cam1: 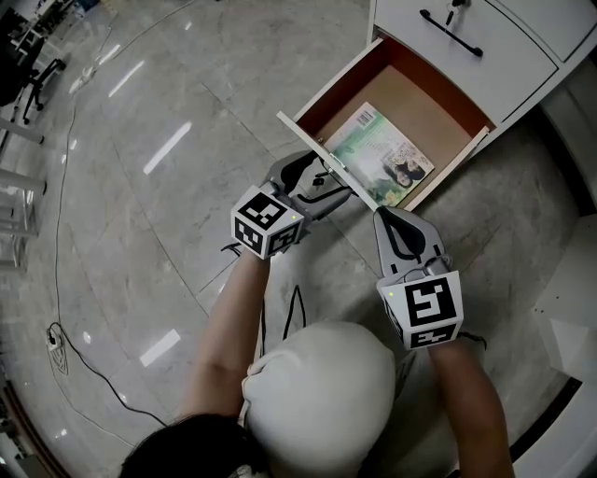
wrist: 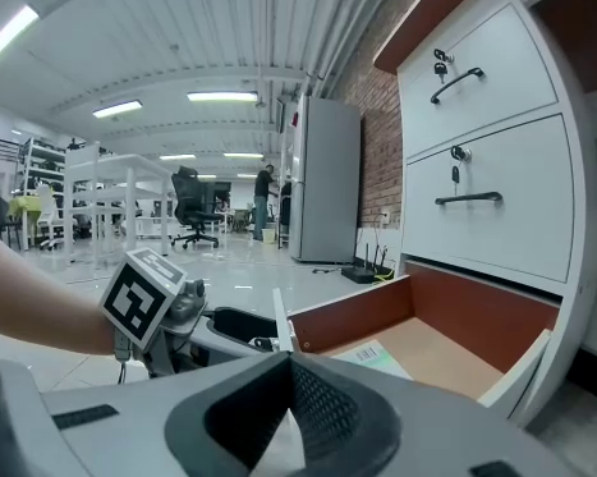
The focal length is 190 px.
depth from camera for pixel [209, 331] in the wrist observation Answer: 16.5 cm
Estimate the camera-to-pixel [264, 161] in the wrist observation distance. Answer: 462.8 cm
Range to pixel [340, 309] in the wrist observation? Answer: 32.8 cm
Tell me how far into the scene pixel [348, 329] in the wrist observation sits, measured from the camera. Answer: 32.8 cm
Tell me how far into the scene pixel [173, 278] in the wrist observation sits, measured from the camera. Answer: 17.0 cm
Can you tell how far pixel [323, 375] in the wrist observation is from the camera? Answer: 7.7 cm
